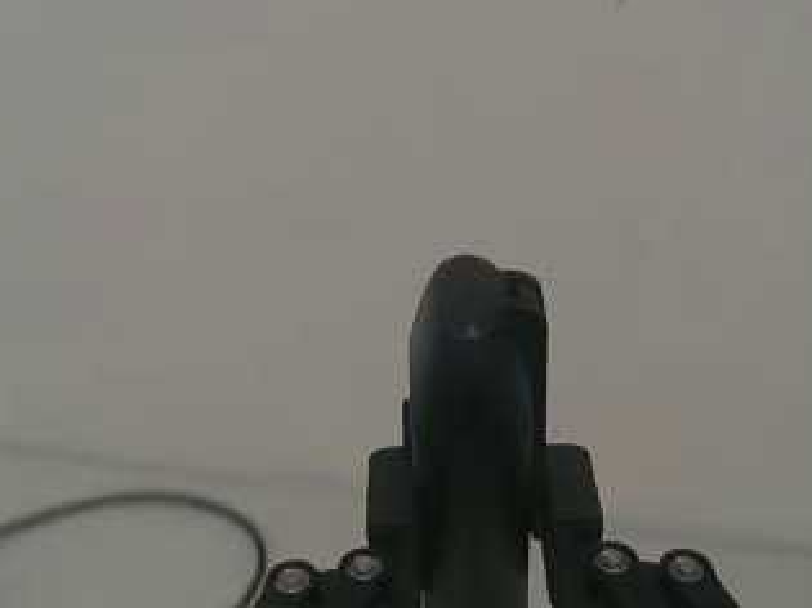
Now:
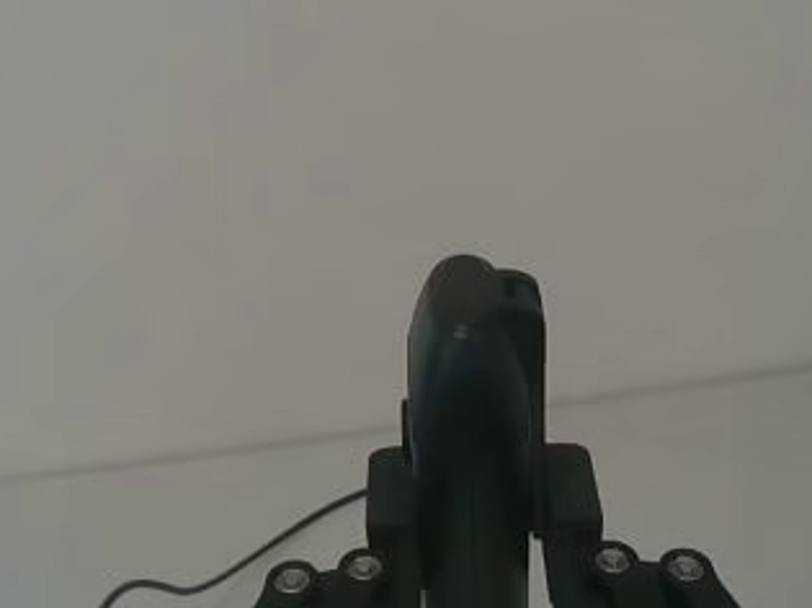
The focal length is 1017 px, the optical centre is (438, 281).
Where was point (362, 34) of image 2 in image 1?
[304, 10]
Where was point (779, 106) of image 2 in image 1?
[719, 237]
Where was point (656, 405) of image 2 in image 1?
hidden
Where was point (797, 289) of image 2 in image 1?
[673, 438]
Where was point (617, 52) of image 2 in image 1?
[572, 124]
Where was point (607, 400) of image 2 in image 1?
hidden
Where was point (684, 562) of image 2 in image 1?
on the gripper
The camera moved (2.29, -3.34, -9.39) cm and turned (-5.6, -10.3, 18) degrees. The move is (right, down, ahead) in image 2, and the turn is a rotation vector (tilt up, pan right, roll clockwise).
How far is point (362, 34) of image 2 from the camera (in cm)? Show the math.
Match in image 1: (304, 10)
Lens distortion: small
With the camera's turn undone = (304, 10) rotated by (5.6, 10.3, -18) degrees = (390, -66)
Shift in y = -66 − 34 = -100 px
Pixels from centre = -66 − 281 = -347 px
Depth = (focal length × move down − pixels from centre × move ahead) ÷ shift = (1017 × (-3.34) − (-347) × (-9.39)) ÷ (-100) = (-3396.78 − 3258.33) ÷ (-100) = -6655.11 ÷ (-100) = 66.6 cm
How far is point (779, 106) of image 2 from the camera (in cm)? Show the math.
Match in image 1: (719, 237)
Lens distortion: small
With the camera's turn undone = (719, 237) rotated by (5.6, 10.3, -18) degrees = (884, 9)
Shift in x = 884 − 779 = 105 px
Pixels from centre = 884 − 438 = 446 px
Depth = (focal length × move right − pixels from centre × move ahead) ÷ shift = (1017 × 2.29 − 446 × (-9.39)) ÷ 105 = (2328.93 − (-4187.94)) ÷ 105 = 6516.87 ÷ 105 = 62.1 cm
